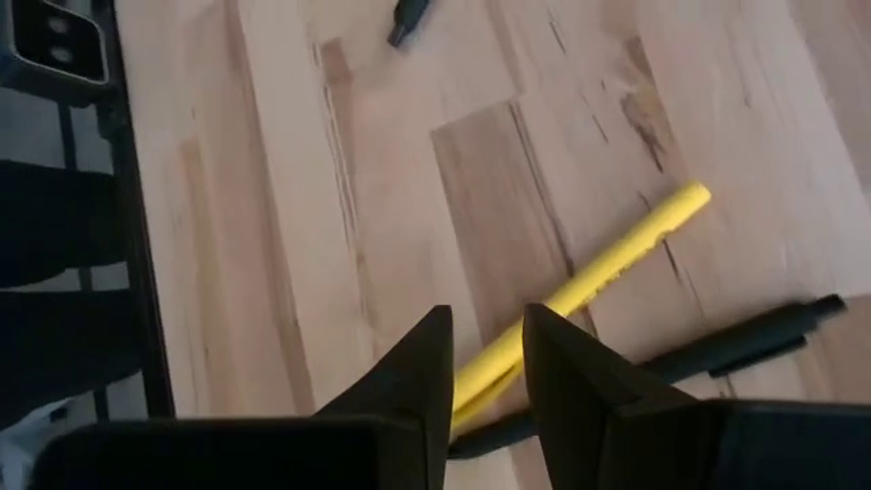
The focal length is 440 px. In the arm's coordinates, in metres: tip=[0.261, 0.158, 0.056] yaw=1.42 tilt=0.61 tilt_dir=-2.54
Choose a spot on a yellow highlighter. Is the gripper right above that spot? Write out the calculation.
Yellow highlighter: pixel (485, 376)
Going straight down, the gripper lands at: (545, 305)
Offset right in the image ≈ -0.020 m
Offset up in the image ≈ -0.026 m
Image right, in the arm's axes = (cos(yaw), sin(yaw)) = (cos(1.42), sin(1.42)) = (0.150, 0.989)
Image up, in the arm's axes = (-sin(yaw), cos(yaw)) = (-0.989, 0.150)
Move = offset right · image right + offset up · image up = -0.020 · (0.150, 0.989) + (-0.026) · (-0.989, 0.150) = (0.023, -0.024) m
Goal = tip + move = (0.261, 0.158) + (0.023, -0.024) = (0.284, 0.134) m
Length of the move = √(0.023² + (-0.024)²) = 0.033 m
Lined up (within 0.02 m)? 0.033 ≥ 0.02, so no
